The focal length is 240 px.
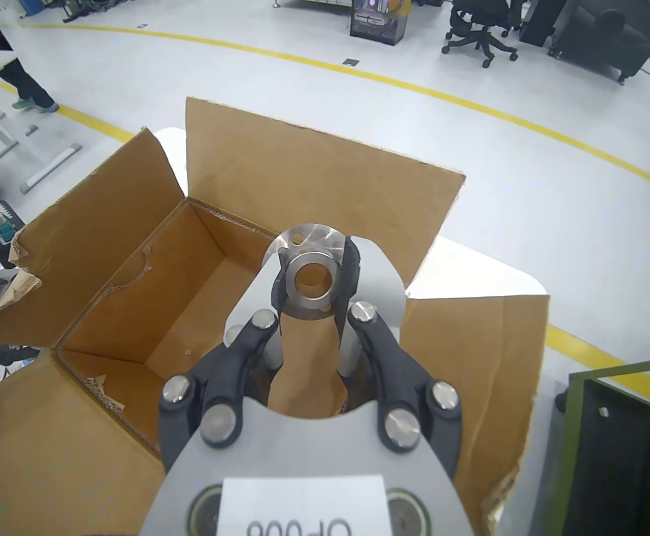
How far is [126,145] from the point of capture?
0.229 meters

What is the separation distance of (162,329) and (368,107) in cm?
186.4

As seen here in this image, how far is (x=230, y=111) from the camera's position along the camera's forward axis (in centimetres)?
25.7

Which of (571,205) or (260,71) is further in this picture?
(260,71)

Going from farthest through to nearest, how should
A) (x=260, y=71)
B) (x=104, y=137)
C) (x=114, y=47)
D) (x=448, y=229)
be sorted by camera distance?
1. (x=114, y=47)
2. (x=260, y=71)
3. (x=104, y=137)
4. (x=448, y=229)

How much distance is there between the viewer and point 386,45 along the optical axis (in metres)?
2.128

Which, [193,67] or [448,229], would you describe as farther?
[193,67]

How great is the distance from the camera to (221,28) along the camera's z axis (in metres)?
2.433

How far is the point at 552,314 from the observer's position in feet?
3.228

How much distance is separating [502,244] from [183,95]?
7.832ft

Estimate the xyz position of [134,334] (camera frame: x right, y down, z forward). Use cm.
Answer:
(-26.3, 11.3, 33.7)

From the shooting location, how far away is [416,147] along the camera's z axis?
4.938 ft

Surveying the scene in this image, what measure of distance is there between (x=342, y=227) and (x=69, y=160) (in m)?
2.182

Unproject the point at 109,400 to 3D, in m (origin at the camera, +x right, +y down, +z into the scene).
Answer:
(-0.207, 0.143, 0.225)

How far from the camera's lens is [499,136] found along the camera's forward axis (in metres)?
1.535

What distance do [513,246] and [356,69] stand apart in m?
1.802

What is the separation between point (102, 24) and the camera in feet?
9.038
